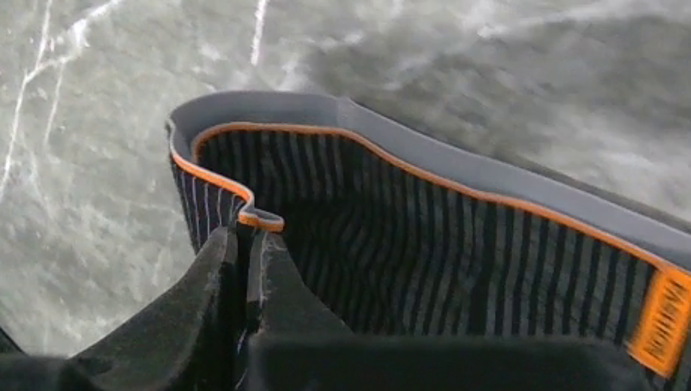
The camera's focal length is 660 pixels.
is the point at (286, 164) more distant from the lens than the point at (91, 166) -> No.
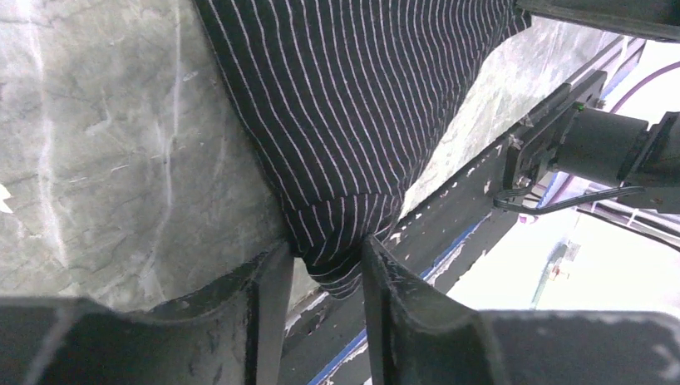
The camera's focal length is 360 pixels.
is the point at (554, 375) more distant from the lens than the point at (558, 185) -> No.
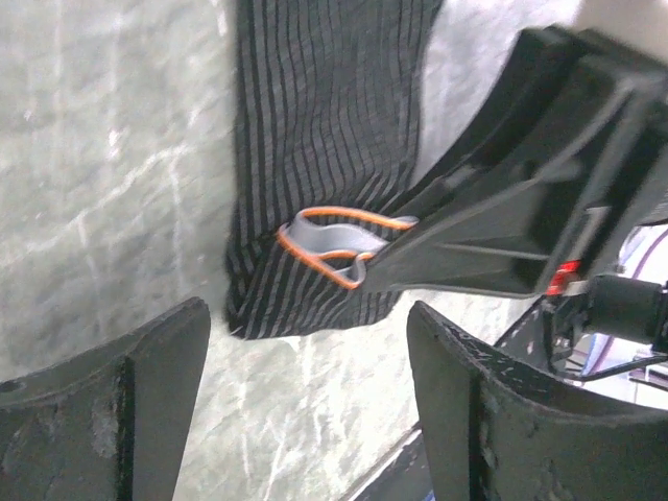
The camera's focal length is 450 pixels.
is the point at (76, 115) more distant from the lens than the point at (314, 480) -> No.
